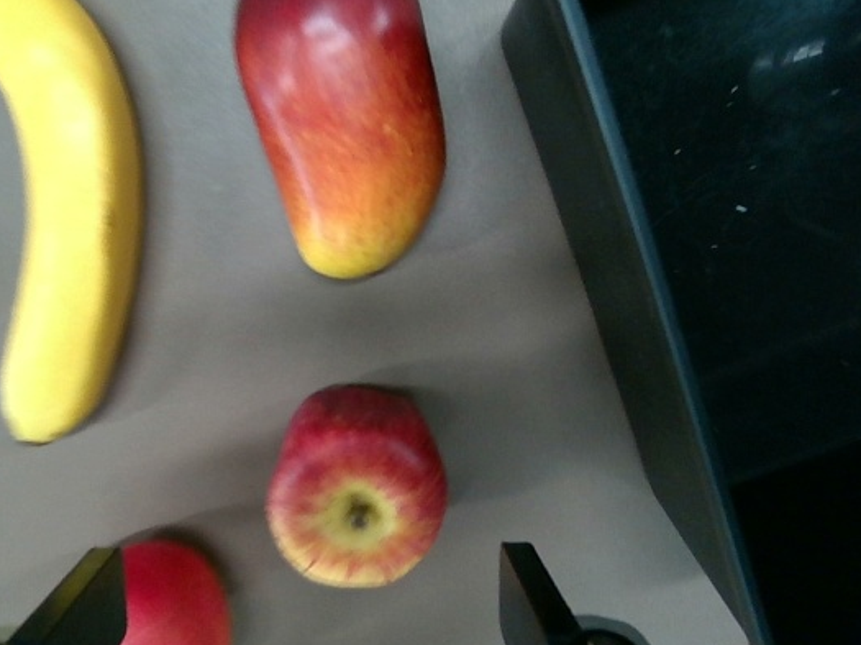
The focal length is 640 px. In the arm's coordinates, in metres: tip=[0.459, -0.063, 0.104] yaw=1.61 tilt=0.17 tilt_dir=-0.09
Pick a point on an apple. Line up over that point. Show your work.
Apple: pixel (358, 483)
Where the gripper would land: (329, 458)
Gap right in the picture ≈ 0.011 m
Gap up in the picture ≈ -0.008 m
Picture right, in the arm's axes = (cos(yaw), sin(yaw)) = (cos(1.61), sin(1.61)) = (-0.039, 0.999)
Picture up, in the arm's axes = (-sin(yaw), cos(yaw)) = (-0.999, -0.039)
Move = gap right × picture right + gap up × picture up = 0.011 × (-0.039, 0.999) + (-0.008) × (-0.999, -0.039) = (0.008, 0.011) m
Goal = tip + move = (0.459, -0.063) + (0.008, 0.011) = (0.467, -0.052) m
Distance to move = √(0.008² + 0.011²) = 0.014 m
Lined up before moving (within 0.02 m)? 0.014 < 0.02, so yes
